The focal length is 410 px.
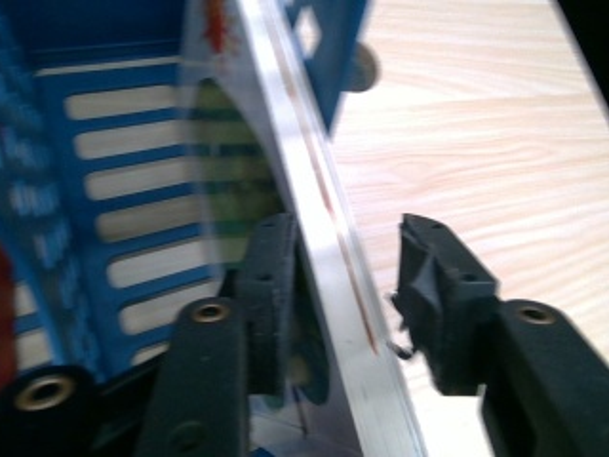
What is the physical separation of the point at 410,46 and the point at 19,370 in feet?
1.05

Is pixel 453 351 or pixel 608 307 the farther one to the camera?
pixel 608 307

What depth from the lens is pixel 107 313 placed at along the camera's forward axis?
0.20 m

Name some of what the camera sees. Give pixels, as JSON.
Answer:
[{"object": "thin book", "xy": [316, 191]}]

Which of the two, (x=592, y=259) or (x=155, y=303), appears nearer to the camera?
(x=155, y=303)

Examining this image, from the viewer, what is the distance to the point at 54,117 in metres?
0.22

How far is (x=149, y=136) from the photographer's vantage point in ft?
0.77

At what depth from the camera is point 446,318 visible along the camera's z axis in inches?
3.00

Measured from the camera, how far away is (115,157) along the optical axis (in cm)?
22.5

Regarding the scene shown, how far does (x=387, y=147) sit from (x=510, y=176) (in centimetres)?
10.4

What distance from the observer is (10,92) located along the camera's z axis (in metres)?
0.14

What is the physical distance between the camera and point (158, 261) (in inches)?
8.50

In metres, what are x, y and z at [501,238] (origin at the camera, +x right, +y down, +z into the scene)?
(0.139, 0.007, 0.288)

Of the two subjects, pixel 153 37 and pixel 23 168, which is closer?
pixel 23 168

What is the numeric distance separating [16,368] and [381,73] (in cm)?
28.1

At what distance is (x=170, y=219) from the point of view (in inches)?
8.83

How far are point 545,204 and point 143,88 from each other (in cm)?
29.3

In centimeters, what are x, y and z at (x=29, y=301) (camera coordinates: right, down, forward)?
(-12.9, 3.4, 19.5)
